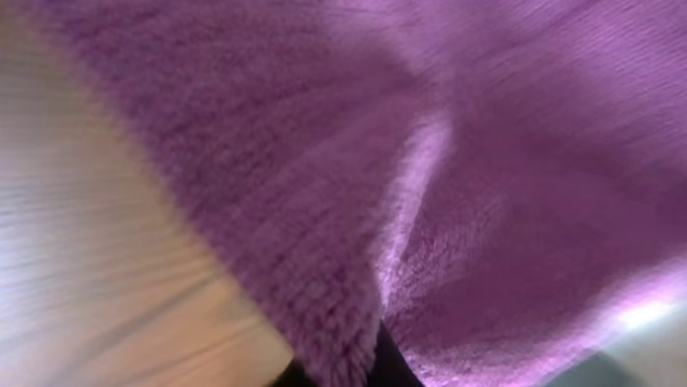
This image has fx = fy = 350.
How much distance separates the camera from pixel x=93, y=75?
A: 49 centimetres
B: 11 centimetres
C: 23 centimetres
B

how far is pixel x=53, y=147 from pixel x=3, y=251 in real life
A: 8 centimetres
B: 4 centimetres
B

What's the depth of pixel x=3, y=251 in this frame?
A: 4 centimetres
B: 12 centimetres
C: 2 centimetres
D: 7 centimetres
B

